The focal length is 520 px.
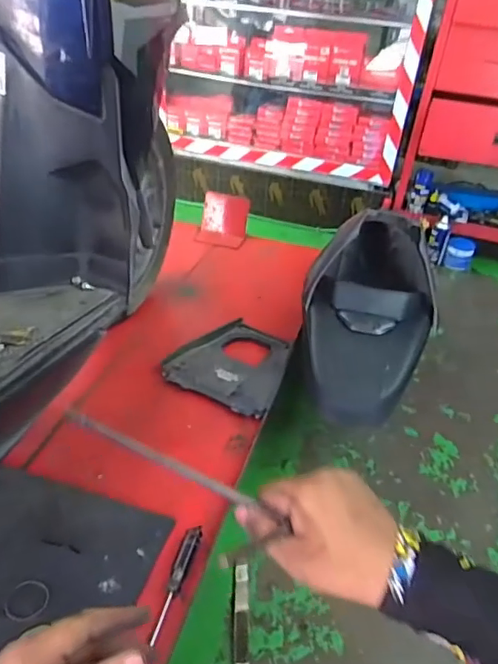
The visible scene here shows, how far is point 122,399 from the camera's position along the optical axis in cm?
101.1

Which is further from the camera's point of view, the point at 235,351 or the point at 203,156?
the point at 203,156

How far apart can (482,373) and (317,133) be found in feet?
3.624

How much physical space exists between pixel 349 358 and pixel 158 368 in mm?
400

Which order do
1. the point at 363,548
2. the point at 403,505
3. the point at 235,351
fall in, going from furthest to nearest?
the point at 235,351
the point at 403,505
the point at 363,548

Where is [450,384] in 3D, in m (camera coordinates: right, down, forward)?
(0.635, 0.165, 1.645)

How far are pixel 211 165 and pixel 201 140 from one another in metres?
0.109

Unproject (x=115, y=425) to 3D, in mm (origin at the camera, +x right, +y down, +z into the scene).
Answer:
(-248, 173, 969)

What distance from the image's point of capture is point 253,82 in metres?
2.039

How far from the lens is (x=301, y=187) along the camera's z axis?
2128 mm

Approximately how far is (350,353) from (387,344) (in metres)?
0.084

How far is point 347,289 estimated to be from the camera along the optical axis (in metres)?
1.170

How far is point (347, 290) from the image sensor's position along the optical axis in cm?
117.0

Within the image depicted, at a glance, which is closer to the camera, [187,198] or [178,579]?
[178,579]

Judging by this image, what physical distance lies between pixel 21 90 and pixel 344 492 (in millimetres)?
674

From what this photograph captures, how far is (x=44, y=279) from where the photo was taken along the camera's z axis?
2.866 ft

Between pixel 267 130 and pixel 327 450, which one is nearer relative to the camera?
pixel 327 450

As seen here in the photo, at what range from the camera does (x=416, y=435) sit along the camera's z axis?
4.073 ft

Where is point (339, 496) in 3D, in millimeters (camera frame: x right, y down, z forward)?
(69, 126, 398)

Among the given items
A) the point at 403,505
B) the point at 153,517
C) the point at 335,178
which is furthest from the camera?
the point at 335,178

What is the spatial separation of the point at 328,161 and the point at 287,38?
47.2 centimetres

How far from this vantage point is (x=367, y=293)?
3.793ft

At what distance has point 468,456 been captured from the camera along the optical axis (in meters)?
1.255
